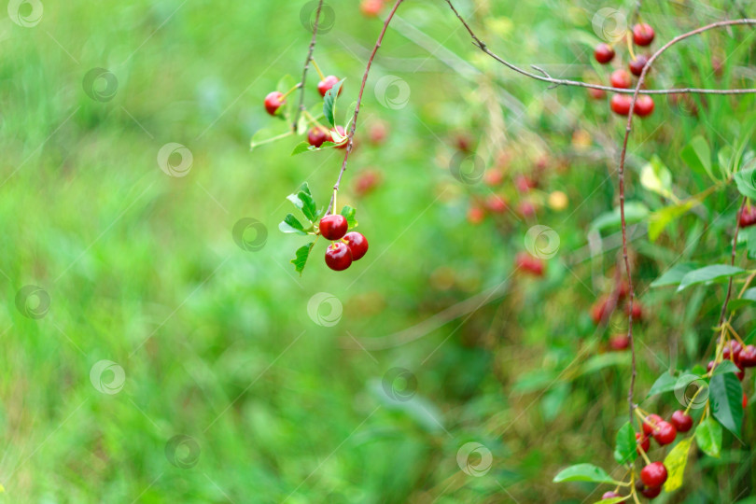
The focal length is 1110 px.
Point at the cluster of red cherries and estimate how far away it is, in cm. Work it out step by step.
Position in the image: (624, 76)
Endpoints: (623, 115), (633, 26)
Apparent span = sqrt((633 - 623)^2 + (115 - 26)^2) = 90 px
Physical span ≈ 5.9 cm
Distance = focal length * physical span / apparent span = 1110 * 5.9 / 90 = 72.8 cm
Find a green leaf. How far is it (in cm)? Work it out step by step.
Position in the image: (708, 274)
Endpoints: (679, 283), (745, 270)
Apparent span = sqrt((745 - 679)^2 + (283 - 270)^2) = 67 px
Physical span ≈ 3.9 cm
Distance = focal length * physical span / apparent span = 1110 * 3.9 / 67 = 64.6 cm
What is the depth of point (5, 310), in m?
0.96
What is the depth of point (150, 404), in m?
0.93
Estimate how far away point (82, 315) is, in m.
0.99
